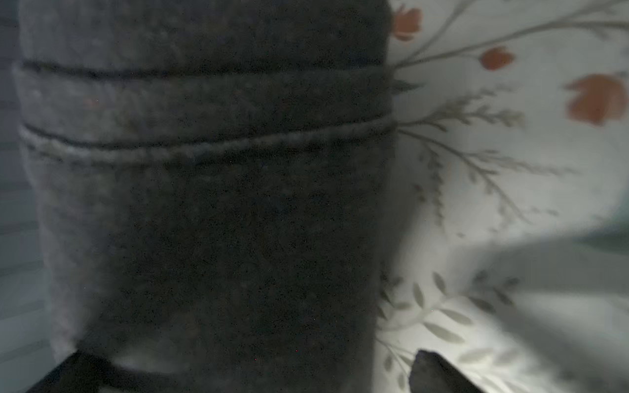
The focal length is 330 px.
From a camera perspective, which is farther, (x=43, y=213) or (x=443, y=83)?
(x=443, y=83)

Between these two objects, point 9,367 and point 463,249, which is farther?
point 9,367

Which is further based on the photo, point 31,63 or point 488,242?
point 488,242

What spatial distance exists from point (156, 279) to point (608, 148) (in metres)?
0.112

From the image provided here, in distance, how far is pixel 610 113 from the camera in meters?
0.091

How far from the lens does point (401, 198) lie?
0.427 feet

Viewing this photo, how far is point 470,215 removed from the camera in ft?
0.377

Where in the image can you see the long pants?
(209,196)

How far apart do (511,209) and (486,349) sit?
0.140 feet

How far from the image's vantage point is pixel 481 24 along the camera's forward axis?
0.105 meters

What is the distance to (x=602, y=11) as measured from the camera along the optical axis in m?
0.089

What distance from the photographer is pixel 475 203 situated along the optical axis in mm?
114

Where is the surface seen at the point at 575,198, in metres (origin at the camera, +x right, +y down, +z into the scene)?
(0.066, 0.000, 0.098)

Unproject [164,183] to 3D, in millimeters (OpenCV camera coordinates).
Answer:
(-31, -3, 64)

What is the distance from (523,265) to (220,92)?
9.7 cm

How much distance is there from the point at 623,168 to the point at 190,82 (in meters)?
0.101

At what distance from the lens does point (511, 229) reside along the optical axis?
0.355 ft

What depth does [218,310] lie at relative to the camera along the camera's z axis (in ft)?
0.263
